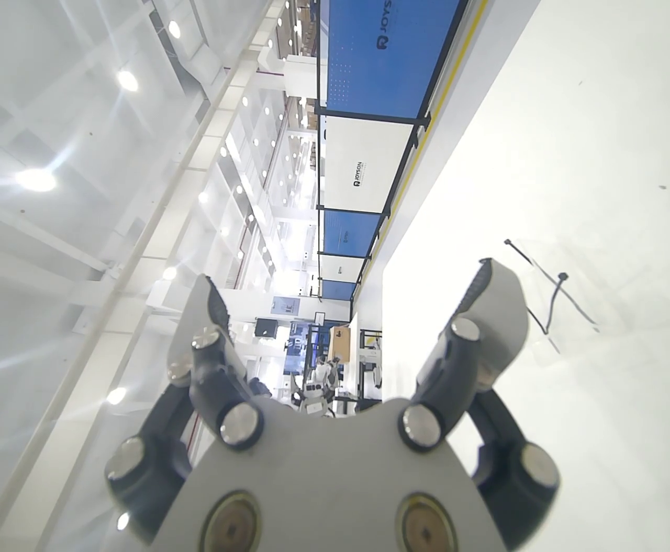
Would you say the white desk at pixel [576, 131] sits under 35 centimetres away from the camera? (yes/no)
yes

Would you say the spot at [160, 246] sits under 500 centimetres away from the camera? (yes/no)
yes

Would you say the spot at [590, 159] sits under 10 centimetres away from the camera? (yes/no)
no

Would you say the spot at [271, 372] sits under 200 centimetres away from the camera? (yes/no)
no

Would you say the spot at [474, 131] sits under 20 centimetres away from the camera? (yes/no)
no

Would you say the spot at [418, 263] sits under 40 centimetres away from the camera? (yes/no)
no

